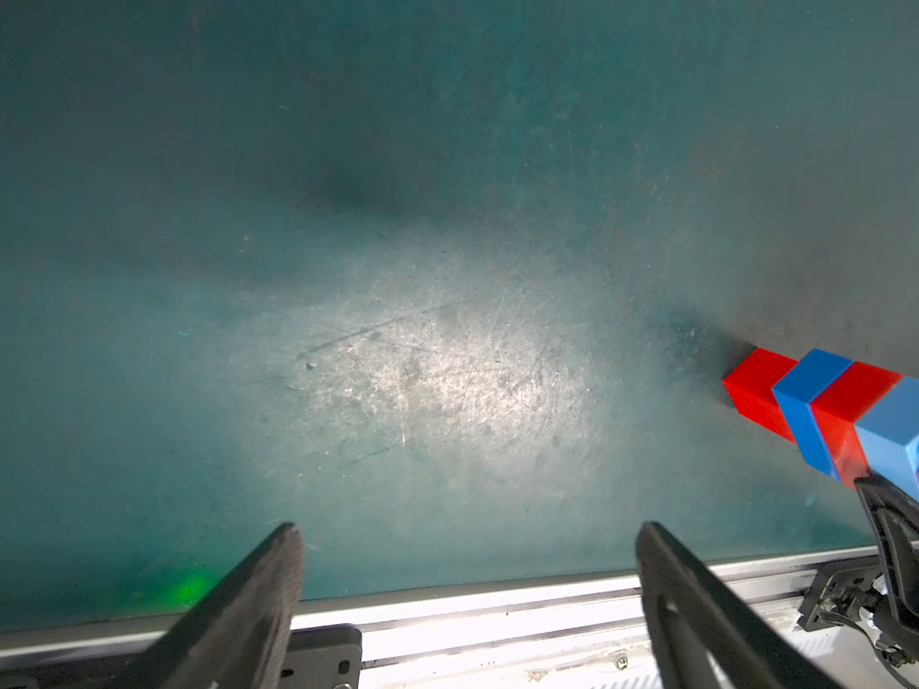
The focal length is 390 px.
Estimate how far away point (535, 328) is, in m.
0.197
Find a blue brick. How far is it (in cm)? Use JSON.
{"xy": [816, 371], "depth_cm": 19.6}
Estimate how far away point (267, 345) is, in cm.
16.5
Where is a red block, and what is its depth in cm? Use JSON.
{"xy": [751, 381], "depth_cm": 22.9}
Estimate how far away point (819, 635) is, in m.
0.364
